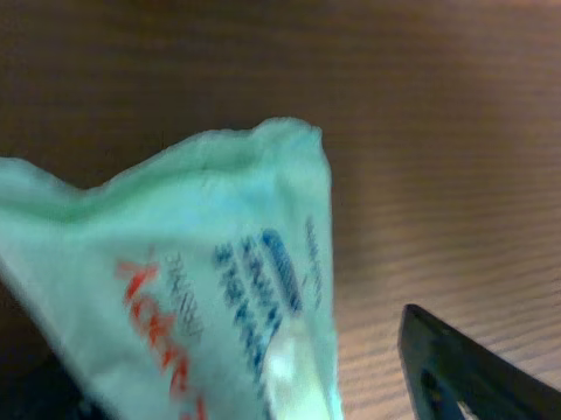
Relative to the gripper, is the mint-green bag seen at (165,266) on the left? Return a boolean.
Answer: true
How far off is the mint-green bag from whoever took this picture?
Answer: 6.2 cm
